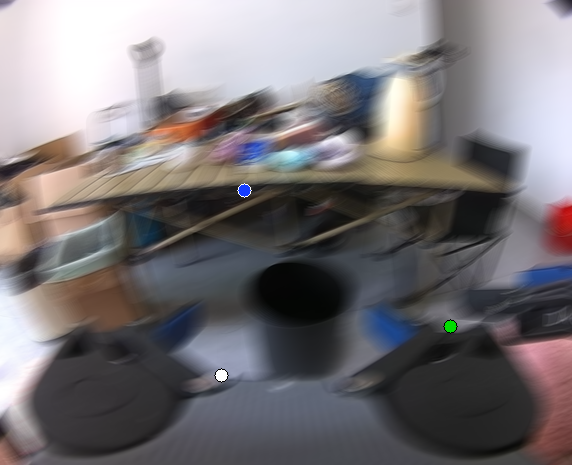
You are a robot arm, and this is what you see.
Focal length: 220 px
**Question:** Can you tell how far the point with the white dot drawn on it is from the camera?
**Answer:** 64.2 cm.

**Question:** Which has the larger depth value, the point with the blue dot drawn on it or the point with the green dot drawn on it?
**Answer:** The point with the green dot drawn on it.

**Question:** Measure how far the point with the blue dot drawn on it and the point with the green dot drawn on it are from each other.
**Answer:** 103.5 cm.

